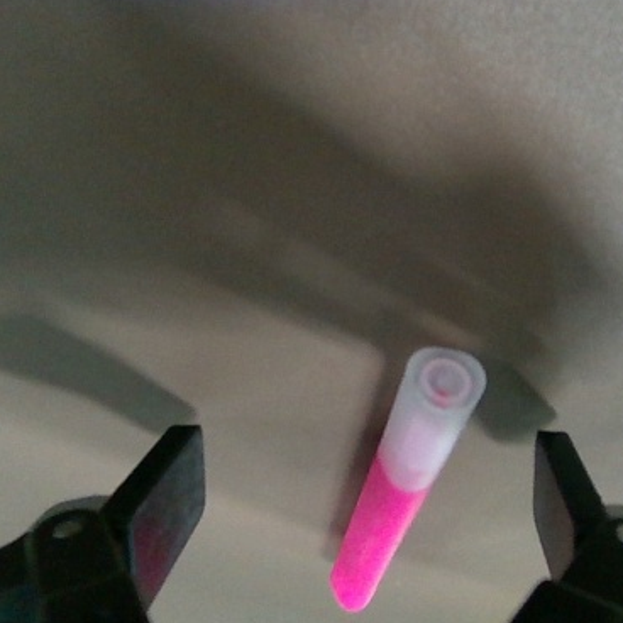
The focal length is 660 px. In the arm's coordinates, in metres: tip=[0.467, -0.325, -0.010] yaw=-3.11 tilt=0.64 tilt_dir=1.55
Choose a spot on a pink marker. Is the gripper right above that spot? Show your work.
Pink marker: pixel (441, 391)
Spot straight below the gripper: (368, 478)
Gap right in the picture ≈ 0.018 m
Gap up in the picture ≈ 0.050 m
Picture right, in the arm's axes = (cos(yaw), sin(yaw)) = (cos(-3.11), sin(-3.11)) = (-1.000, -0.032)
Picture up, in the arm's axes = (-sin(yaw), cos(yaw)) = (0.032, -1.000)
Move = gap right × picture right + gap up × picture up = 0.018 × (-1.000, -0.032) + 0.050 × (0.032, -1.000) = (-0.016, -0.051) m
Target = tip + move = (0.467, -0.325) + (-0.016, -0.051) = (0.451, -0.376) m
Length of the move = √((-0.016)² + (-0.051)²) = 0.053 m
Lined up (within 0.02 m)? 0.053 ≥ 0.02, so no
